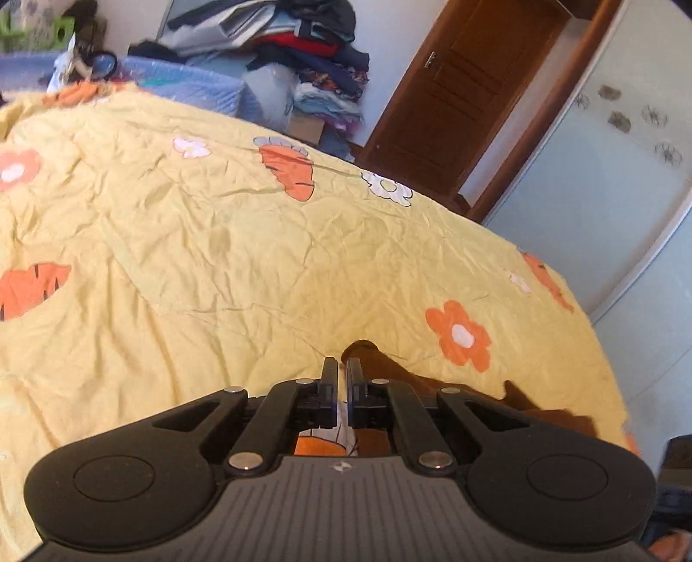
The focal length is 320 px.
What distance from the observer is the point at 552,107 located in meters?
1.029

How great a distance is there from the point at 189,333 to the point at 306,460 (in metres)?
0.183

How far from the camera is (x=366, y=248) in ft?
1.271

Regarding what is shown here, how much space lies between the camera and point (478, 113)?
206.0cm

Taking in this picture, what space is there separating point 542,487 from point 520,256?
2.326ft

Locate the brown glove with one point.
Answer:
(398,376)

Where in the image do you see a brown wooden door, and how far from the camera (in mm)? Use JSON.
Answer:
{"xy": [459, 95], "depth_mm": 1956}

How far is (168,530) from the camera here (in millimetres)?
36

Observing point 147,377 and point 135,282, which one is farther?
point 135,282

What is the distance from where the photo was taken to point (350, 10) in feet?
4.525

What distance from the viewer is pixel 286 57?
141.0 cm

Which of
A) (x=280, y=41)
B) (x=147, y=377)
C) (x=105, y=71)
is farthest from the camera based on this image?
(x=280, y=41)

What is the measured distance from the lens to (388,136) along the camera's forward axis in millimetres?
2180

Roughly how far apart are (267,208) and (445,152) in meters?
2.353

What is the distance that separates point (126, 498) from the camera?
4.0 cm

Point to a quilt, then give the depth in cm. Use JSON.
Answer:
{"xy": [225, 242], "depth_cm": 29.0}

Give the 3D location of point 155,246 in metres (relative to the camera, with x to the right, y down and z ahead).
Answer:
(-0.161, -0.036, 0.245)

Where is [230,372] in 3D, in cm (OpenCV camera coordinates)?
(-7.6, 5.8, 20.9)

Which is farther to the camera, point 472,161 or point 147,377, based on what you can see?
point 472,161

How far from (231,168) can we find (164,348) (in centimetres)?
26.7
